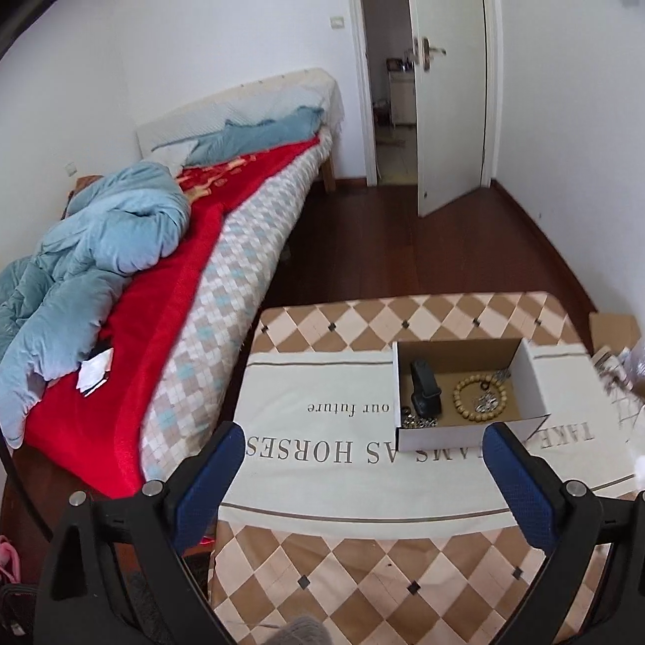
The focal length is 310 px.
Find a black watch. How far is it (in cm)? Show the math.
Position in the image: (424, 387)
Edge pixels: (425, 360), (426, 419)
Apparent size = √((426 - 425)² + (419 - 360)²) = 59 px
Actual size ≈ 7.5 cm
Depth = focal length · actual size / apparent size = 310 · 7.5 / 59 = 39.4 cm
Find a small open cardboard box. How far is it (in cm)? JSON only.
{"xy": [464, 439], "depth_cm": 32.8}
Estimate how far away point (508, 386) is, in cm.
39.9
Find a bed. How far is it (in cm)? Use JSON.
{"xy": [161, 298], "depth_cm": 52.5}
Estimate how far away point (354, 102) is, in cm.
157.8
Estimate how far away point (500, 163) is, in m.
1.768
